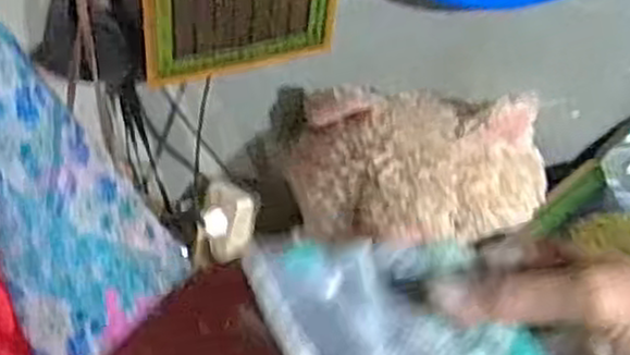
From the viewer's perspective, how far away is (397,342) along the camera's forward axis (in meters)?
0.308

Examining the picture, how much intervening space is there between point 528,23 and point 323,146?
26.2 cm

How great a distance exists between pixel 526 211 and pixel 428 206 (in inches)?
4.50

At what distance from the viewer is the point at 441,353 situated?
314 millimetres

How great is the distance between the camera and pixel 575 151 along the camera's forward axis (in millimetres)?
1083

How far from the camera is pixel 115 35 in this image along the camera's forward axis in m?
0.784

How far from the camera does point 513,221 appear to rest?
0.918 m

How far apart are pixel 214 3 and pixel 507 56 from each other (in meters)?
0.361

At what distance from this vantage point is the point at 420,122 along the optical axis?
886mm

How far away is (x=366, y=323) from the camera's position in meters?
0.309

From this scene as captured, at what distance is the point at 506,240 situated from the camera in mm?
365

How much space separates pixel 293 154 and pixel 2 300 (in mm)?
420

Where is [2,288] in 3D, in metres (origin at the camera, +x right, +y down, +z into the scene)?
(-0.238, 0.085, 0.618)

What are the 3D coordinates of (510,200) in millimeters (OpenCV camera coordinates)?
(199, 22, 912)

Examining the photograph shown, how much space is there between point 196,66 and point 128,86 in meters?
0.074

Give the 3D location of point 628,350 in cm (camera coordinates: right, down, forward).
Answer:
(11.4, 6.2, 33.7)

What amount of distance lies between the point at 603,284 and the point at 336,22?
0.590m

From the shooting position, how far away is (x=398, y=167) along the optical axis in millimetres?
880
